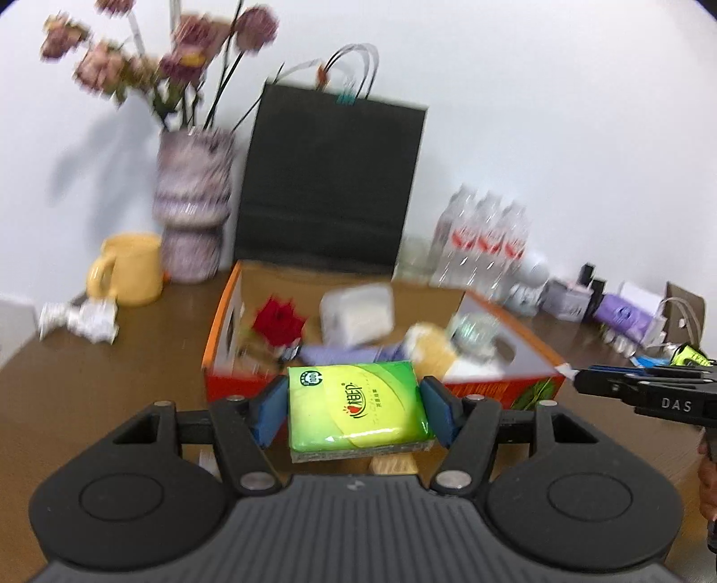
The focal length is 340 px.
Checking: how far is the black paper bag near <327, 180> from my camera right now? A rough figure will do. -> 47 cm or so.
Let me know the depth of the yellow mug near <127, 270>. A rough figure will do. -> 37 cm.
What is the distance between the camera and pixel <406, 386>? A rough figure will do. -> Close to 14 cm.
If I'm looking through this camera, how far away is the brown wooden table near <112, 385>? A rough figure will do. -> About 25 cm from the camera.
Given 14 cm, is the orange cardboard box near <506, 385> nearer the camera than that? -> no
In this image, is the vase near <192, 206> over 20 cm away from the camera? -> yes
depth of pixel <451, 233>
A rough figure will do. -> Around 60 cm.
